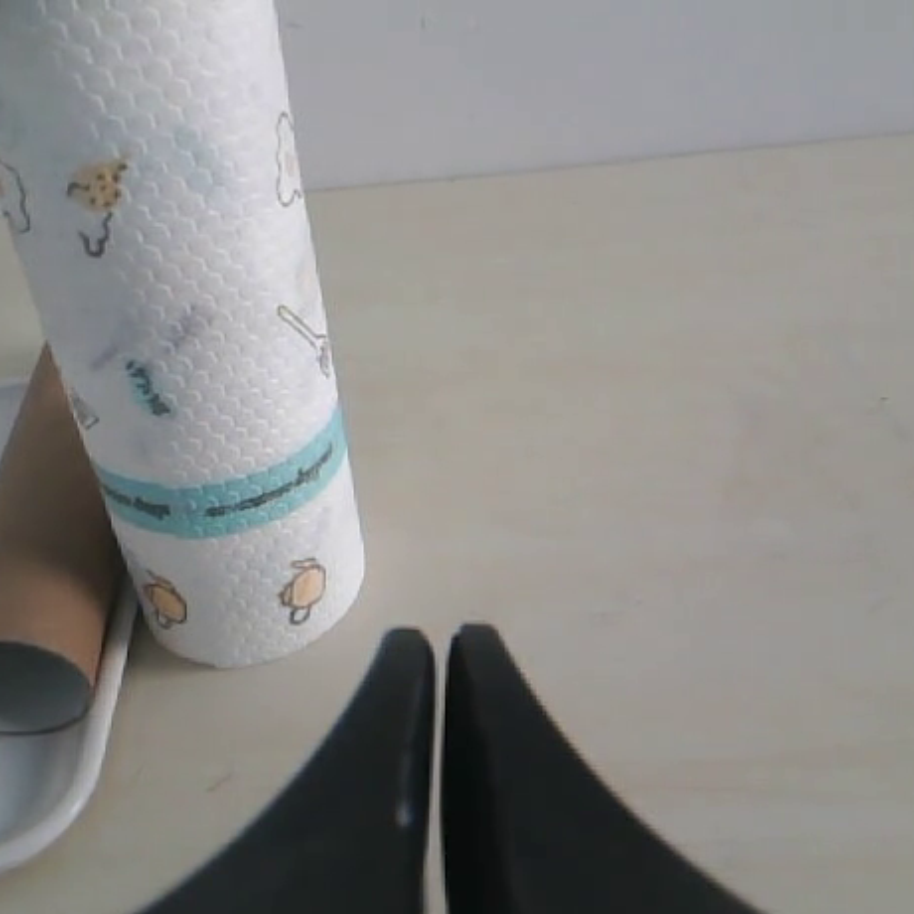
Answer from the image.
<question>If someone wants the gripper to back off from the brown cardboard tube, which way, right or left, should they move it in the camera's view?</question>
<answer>right</answer>
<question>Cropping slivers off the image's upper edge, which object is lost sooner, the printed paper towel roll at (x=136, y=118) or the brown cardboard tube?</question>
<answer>the printed paper towel roll</answer>
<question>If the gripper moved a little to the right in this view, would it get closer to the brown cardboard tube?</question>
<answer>no</answer>
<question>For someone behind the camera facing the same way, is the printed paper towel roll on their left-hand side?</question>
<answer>yes</answer>
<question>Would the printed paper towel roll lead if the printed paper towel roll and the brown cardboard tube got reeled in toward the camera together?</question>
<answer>yes</answer>
